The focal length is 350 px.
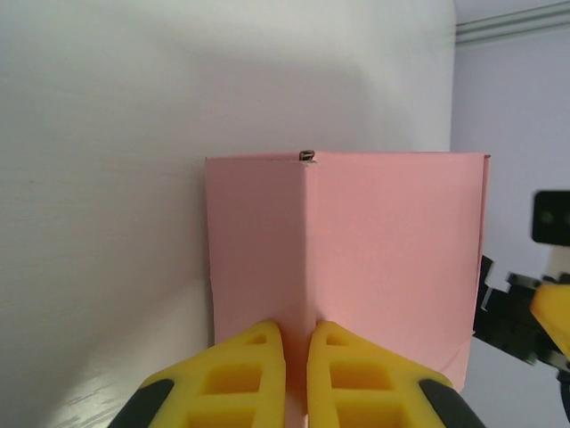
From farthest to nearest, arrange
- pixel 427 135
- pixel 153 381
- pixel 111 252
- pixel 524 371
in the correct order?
pixel 524 371, pixel 427 135, pixel 111 252, pixel 153 381

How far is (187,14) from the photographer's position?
0.104 meters

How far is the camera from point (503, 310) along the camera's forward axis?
236 millimetres

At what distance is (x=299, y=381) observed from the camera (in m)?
0.085

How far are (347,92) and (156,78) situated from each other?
148 mm

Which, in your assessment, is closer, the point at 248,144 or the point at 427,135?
the point at 248,144

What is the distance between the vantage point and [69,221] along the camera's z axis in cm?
7.8

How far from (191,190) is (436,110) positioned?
51.1 cm

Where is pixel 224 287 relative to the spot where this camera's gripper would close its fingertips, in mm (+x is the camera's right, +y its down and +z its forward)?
(-20, -12, 16)

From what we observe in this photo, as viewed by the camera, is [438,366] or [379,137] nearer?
[438,366]

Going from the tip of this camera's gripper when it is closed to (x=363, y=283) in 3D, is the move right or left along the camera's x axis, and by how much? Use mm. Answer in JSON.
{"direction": "right", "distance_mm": 24}

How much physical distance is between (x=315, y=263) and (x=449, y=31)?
0.674 metres

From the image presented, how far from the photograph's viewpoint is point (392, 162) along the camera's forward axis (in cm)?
12.1

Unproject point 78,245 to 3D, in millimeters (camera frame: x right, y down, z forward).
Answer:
(-47, 7, 80)

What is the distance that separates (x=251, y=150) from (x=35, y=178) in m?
0.077

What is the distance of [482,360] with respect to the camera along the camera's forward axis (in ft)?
2.341

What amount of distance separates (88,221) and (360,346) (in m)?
0.069

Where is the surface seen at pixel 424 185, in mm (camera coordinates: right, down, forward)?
(58, -11, 142)

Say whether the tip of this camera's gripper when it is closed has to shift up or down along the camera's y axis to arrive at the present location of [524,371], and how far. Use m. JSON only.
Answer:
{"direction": "down", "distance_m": 0.274}

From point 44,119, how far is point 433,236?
0.146 metres

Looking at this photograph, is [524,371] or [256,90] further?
[524,371]

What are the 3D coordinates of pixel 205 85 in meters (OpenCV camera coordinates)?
(-0.025, -0.041, 0.112)

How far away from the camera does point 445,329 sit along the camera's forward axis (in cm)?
18.6

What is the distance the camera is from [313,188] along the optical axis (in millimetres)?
83

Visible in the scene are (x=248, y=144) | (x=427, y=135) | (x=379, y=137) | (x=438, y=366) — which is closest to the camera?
(x=248, y=144)

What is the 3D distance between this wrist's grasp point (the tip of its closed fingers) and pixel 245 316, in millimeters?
17

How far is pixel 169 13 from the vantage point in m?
0.099
